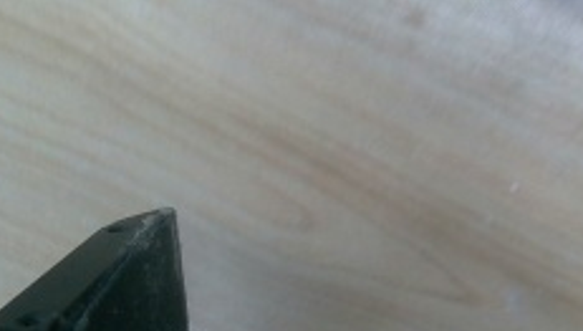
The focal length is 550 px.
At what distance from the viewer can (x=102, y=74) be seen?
150 millimetres

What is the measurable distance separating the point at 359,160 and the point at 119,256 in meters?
0.078

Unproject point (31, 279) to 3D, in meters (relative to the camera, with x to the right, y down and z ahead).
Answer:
(-0.071, 0.032, 0.161)

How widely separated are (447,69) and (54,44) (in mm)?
99

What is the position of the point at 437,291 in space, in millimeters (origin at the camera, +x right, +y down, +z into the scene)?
(41, 35, 147)

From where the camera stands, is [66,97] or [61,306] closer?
[61,306]

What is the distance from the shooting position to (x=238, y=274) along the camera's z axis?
0.504ft

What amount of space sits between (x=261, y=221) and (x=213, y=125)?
2.8 centimetres

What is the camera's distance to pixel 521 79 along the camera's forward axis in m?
0.137

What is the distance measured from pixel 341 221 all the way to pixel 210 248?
3.7 cm

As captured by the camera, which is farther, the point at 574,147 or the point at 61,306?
the point at 574,147

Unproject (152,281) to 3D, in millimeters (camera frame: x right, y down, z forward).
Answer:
(-22, 19, 90)

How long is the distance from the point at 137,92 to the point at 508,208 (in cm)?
10.2

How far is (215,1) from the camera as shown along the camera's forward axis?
0.144 metres

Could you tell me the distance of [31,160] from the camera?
0.156 metres

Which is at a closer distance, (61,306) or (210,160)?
(61,306)

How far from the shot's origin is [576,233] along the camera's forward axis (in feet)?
0.458

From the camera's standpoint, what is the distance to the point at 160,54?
0.148m

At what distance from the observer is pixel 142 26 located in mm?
147

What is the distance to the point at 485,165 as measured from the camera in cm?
14.1

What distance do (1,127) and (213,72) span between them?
0.187 ft
